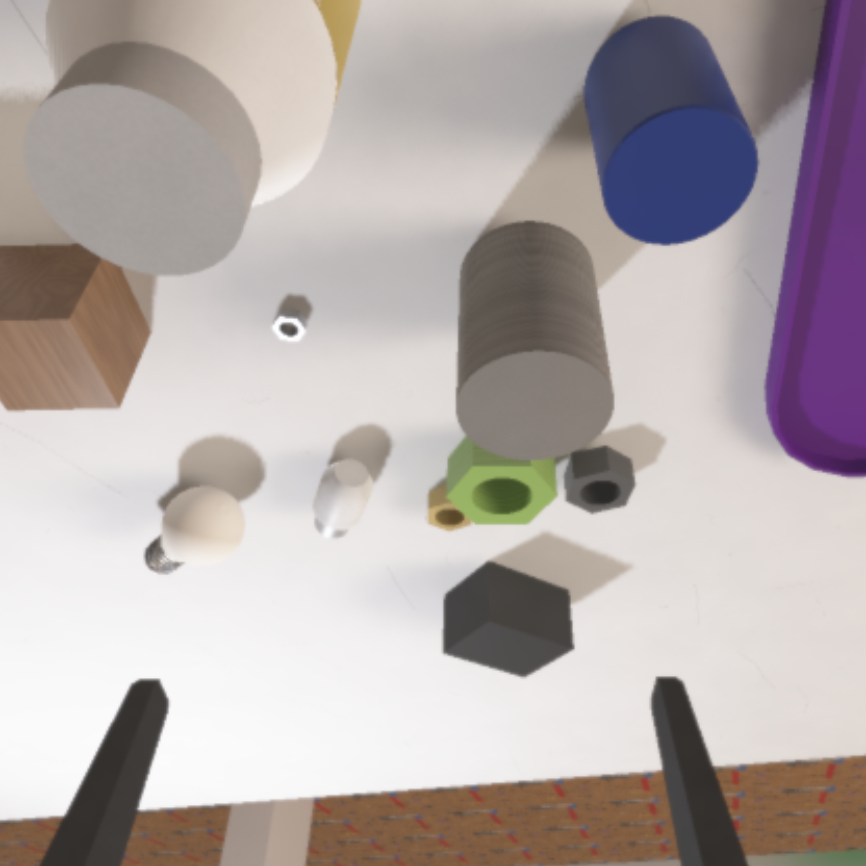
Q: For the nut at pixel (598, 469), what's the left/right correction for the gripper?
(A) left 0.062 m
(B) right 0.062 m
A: (B)
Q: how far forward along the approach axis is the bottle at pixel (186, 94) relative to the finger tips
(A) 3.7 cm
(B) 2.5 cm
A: (A)
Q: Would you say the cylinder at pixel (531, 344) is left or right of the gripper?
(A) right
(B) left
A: (A)
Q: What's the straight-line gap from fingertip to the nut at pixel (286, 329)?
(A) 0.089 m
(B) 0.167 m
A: (B)
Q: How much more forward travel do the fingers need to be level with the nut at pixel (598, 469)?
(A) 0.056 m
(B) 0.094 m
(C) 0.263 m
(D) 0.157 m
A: (D)
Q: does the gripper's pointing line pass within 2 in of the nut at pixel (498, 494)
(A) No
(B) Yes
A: (A)
